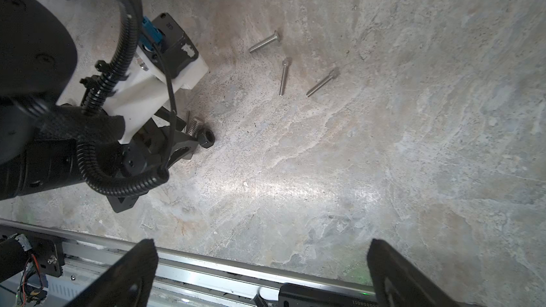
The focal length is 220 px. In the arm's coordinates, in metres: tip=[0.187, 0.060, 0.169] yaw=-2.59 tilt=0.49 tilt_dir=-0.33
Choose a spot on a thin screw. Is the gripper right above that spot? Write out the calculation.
Thin screw: at (274, 37)
Spot straight below the gripper: (303, 161)
Gap right in the picture ≈ -0.031 m
Gap up in the picture ≈ 0.127 m
Picture right, in the arm's axes = (cos(yaw), sin(yaw)) = (cos(-2.59), sin(-2.59)) = (-0.852, -0.524)
Picture up, in the arm's axes = (-sin(yaw), cos(yaw)) = (0.524, -0.852)
Move = gap right × picture right + gap up × picture up = -0.031 × (-0.852, -0.524) + 0.127 × (0.524, -0.852) = (0.093, -0.092) m
Target = tip + move = (0.187, 0.060) + (0.093, -0.092) = (0.280, -0.032) m
Distance to move = √(0.093² + (-0.092)²) = 0.131 m
Lined up (within 0.02 m)? 0.131 ≥ 0.02, so no
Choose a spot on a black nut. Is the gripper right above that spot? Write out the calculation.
Black nut: at (205, 135)
Spot straight below the gripper: (303, 161)
Gap right in the picture ≈ -0.118 m
Gap up in the picture ≈ 0.024 m
Picture right, in the arm's axes = (cos(yaw), sin(yaw)) = (cos(-2.59), sin(-2.59)) = (-0.852, -0.524)
Picture up, in the arm's axes = (-sin(yaw), cos(yaw)) = (0.524, -0.852)
Move = gap right × picture right + gap up × picture up = -0.118 × (-0.852, -0.524) + 0.024 × (0.524, -0.852) = (0.113, 0.041) m
Target = tip + move = (0.187, 0.060) + (0.113, 0.041) = (0.300, 0.101) m
Distance to move = √(0.113² + 0.041²) = 0.120 m
Lined up (within 0.02 m)? 0.120 ≥ 0.02, so no
